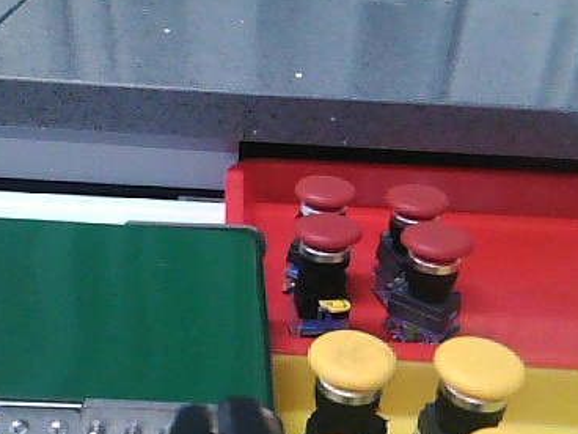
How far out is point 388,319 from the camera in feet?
1.505

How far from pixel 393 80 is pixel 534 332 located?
0.231 m

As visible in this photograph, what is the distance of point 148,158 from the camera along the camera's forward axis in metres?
0.606

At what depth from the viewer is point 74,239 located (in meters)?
0.413

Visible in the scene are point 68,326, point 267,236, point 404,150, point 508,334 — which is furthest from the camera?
point 404,150

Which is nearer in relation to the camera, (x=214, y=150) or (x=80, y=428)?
(x=80, y=428)

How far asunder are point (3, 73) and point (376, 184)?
0.971ft

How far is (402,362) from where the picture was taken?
0.411 metres

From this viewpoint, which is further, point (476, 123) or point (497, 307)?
point (476, 123)

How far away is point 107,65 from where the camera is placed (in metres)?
0.602

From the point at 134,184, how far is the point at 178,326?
28.5 cm

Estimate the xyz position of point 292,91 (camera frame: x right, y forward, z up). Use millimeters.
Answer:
(2, 582, 93)

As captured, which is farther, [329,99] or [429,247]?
[329,99]

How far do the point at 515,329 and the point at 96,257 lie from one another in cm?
26.6

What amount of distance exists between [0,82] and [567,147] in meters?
0.422

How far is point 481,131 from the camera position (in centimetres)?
59.6

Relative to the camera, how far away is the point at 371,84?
613 millimetres

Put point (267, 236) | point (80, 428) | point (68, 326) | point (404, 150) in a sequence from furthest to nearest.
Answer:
point (404, 150) > point (267, 236) > point (68, 326) > point (80, 428)

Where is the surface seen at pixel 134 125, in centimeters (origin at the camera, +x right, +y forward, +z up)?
(-11.6, 57.8, 6.9)

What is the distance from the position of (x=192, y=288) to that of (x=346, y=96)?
25.0cm

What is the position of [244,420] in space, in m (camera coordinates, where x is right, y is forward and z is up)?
(-0.006, 0.103, -0.027)

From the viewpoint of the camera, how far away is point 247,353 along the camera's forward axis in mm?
341

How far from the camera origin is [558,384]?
0.416 m
